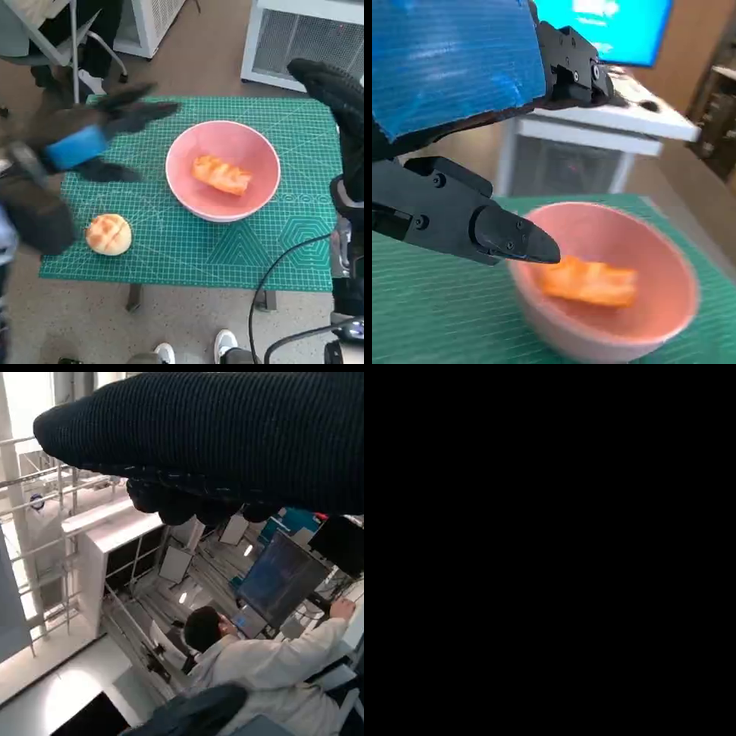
**Give me the range from the camera to the spot at pixel [120, 407]. (in centimetres)**
7.2

**I want to know how far the spot at pixel [207, 625] is from the spot at pixel [124, 451]. (in centimetres)**
111.6

**What distance separates the spot at pixel [90, 433] from the camera in centimetres?**
7.7

**Is it the case that the spot at pixel [207, 625] lies farther from the camera than the spot at pixel [100, 443]?**
yes

